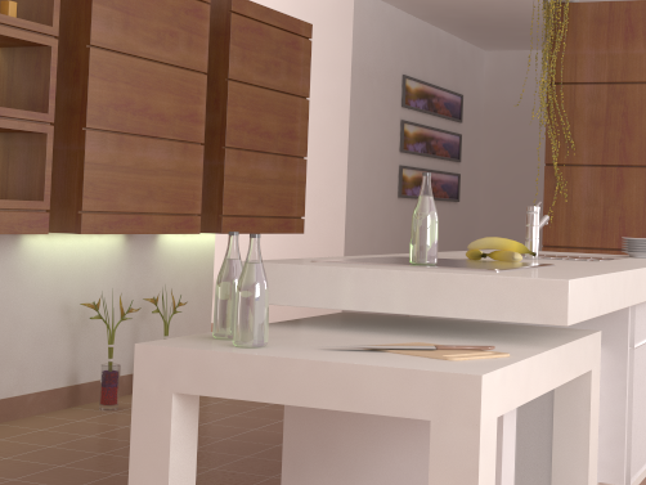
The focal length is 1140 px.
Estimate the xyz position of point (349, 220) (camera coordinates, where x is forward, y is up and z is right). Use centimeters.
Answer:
(795, 15, 19)

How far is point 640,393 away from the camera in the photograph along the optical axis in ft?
11.4

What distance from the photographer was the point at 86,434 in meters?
4.72

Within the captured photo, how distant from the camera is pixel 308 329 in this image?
2732mm

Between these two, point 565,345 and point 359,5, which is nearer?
point 565,345

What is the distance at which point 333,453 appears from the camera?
269cm

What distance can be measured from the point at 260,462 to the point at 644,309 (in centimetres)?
156

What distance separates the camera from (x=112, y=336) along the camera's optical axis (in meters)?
5.28

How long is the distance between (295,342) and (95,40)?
265 centimetres

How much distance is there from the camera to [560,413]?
2887 mm

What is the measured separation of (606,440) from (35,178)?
2414 mm

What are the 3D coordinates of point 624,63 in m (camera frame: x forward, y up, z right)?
(5.35, 0.86, 1.45)

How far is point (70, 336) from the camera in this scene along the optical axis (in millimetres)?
5289

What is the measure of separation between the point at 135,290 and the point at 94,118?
122 cm

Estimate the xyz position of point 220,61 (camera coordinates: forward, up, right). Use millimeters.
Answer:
(5711, 909, -510)

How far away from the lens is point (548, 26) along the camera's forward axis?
552 centimetres

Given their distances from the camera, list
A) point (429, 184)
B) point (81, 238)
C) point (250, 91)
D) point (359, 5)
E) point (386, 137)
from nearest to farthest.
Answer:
point (429, 184) < point (81, 238) < point (250, 91) < point (359, 5) < point (386, 137)

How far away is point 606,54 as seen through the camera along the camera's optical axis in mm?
5389

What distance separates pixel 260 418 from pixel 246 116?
5.24 ft

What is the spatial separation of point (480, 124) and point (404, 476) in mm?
8142

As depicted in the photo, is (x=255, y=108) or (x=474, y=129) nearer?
(x=255, y=108)

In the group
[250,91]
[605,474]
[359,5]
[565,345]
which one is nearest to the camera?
[565,345]

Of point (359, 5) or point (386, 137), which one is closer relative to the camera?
point (359, 5)
